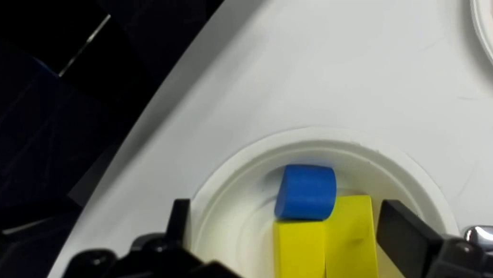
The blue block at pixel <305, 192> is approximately 34 mm in width.
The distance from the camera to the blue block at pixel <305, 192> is 206 mm.
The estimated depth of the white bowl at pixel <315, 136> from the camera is 184 mm.
